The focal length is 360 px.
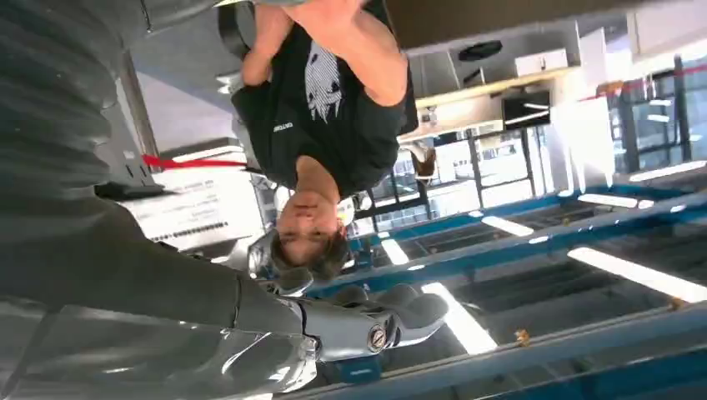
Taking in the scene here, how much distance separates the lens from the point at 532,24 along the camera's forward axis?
31.5 cm
